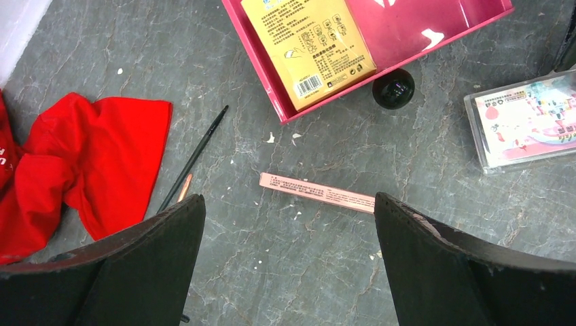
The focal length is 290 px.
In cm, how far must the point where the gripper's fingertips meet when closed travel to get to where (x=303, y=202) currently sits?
12.5

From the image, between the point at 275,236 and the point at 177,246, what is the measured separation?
0.17m

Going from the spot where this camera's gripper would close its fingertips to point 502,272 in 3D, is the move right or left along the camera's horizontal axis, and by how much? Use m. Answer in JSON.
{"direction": "right", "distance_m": 0.044}

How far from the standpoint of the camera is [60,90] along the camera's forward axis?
0.36 metres

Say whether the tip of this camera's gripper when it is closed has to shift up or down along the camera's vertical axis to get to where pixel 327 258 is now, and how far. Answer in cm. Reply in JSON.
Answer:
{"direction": "down", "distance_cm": 6.6}

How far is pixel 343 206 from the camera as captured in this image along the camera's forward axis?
245 millimetres

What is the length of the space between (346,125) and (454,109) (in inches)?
3.56

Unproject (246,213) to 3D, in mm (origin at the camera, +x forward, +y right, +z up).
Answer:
(286, -45, -48)

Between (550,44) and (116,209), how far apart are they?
0.43m

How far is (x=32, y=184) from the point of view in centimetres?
29.3

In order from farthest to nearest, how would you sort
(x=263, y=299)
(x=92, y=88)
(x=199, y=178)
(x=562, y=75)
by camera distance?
(x=92, y=88)
(x=199, y=178)
(x=263, y=299)
(x=562, y=75)

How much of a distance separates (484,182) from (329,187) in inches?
4.95

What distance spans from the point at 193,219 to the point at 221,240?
17.0 cm

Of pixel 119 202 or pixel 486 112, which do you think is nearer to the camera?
pixel 486 112

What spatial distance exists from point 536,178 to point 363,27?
180 millimetres

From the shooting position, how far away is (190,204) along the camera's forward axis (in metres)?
0.13

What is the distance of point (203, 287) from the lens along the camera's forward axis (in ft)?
0.96

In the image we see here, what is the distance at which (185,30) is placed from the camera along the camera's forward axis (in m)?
0.32

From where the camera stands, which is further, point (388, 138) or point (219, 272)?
point (219, 272)

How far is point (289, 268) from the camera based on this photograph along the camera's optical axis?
10.72 inches

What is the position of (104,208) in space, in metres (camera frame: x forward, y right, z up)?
(0.323, -0.208, -0.049)

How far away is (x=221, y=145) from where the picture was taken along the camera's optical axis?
0.976 feet

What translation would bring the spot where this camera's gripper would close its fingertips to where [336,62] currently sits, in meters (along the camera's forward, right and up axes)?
(0.059, 0.033, 0.091)

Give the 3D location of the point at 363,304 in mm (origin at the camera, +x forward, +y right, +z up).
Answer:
(254, 61, -122)

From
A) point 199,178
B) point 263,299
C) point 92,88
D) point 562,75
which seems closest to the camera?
point 562,75

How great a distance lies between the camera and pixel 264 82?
221 mm

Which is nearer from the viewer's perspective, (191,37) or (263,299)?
(263,299)
